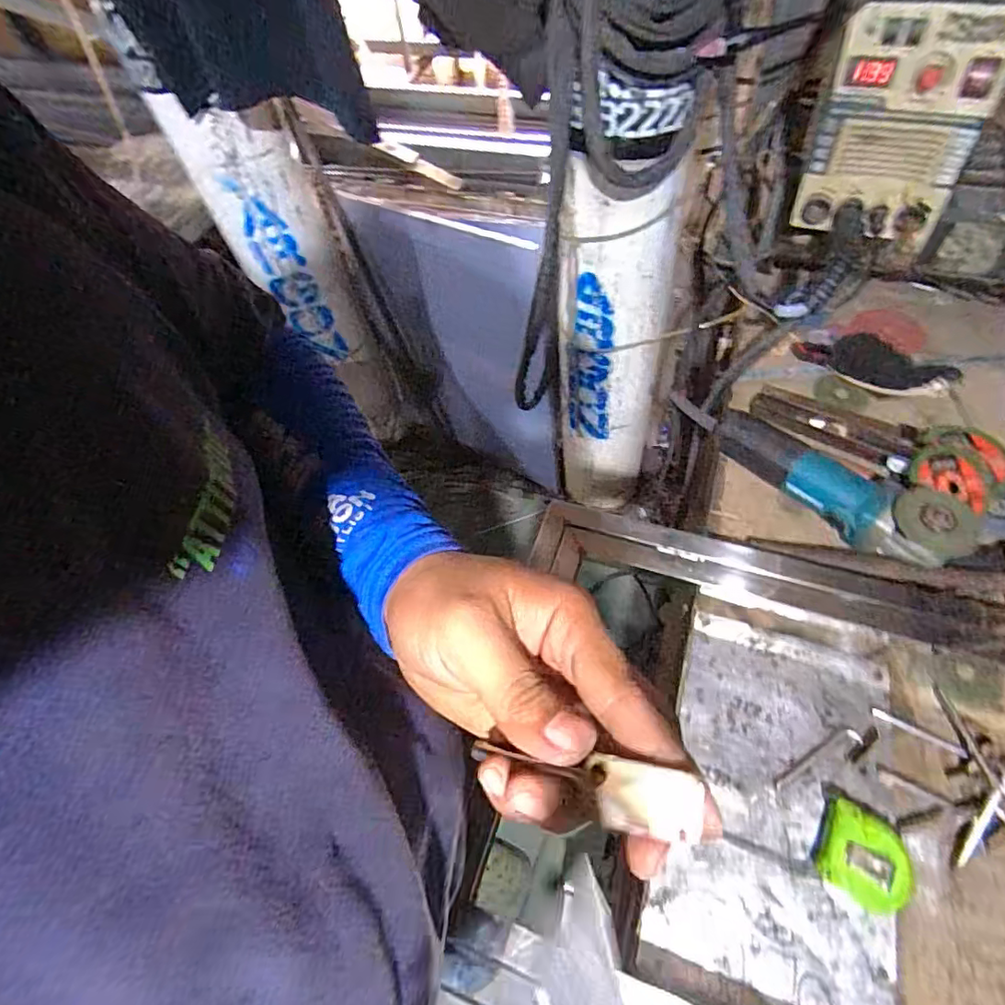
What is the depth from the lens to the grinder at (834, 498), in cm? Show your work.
Opposite edges: (717, 431), (983, 542)
Physical size parallel to the image plane ≈ 32.2 cm
Size in the image = √((983 − 717)² + (542 − 431)²) = 288 px
Focal length ≈ 560 px
Distance = focal length × physical size ÷ size in the image = 560 × 32.2 ÷ 288 = 62.6 cm
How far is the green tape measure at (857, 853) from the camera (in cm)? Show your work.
Opposite edges: (819, 826), (913, 891)
Physical size parallel to the image plane ≈ 9.4 cm
Size in the image = √((913 − 819)² + (891 − 826)²) = 114 px
Distance = focal length × physical size ÷ size in the image = 560 × 9.4 ÷ 114 = 46.2 cm
